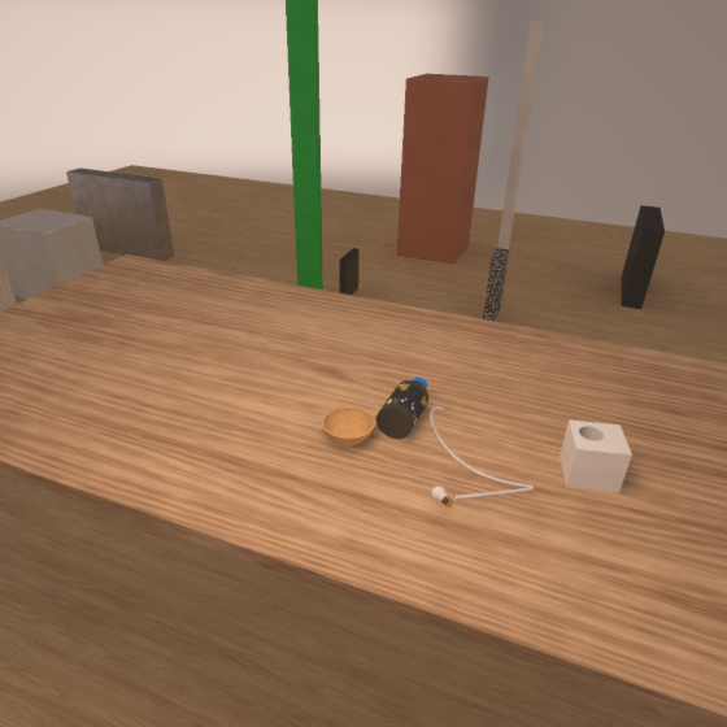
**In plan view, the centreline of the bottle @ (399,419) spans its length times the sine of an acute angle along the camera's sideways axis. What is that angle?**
~23°.

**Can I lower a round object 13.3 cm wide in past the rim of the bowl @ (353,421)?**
No.

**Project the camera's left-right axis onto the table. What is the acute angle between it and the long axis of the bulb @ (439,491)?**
~57°.

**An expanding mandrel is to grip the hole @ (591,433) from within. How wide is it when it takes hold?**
~3.5 cm.

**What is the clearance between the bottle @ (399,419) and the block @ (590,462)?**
~22.6 cm.

